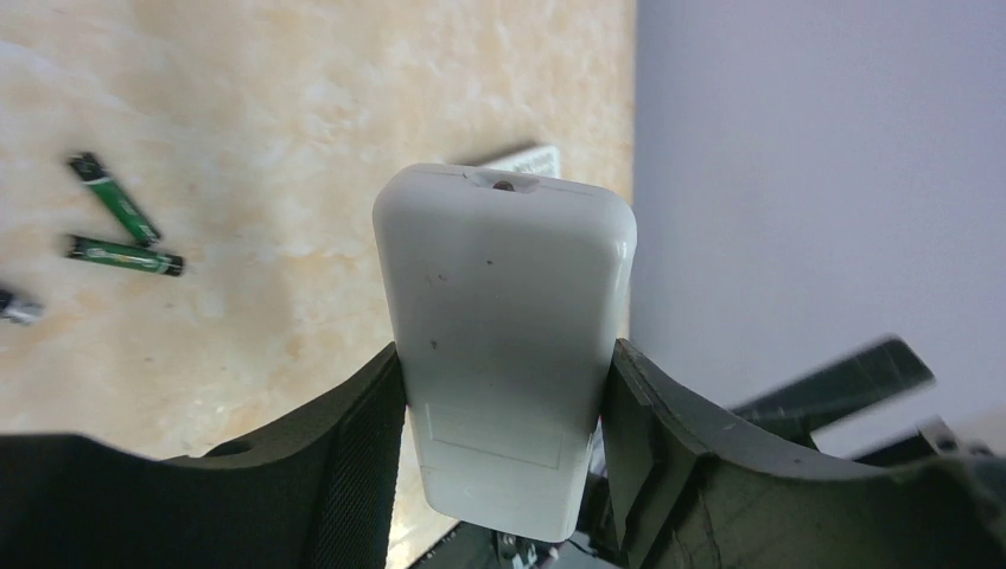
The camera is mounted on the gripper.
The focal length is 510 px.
the slim white plastic remote near 508,245 physical width:
0.051 m.
